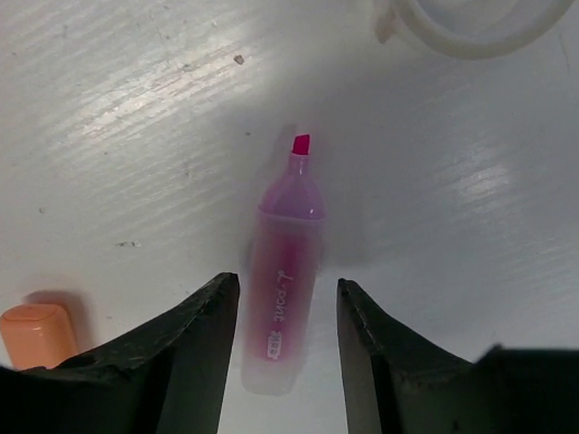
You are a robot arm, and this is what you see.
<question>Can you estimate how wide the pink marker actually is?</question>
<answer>2.3 cm</answer>
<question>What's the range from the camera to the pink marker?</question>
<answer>14.4 cm</answer>
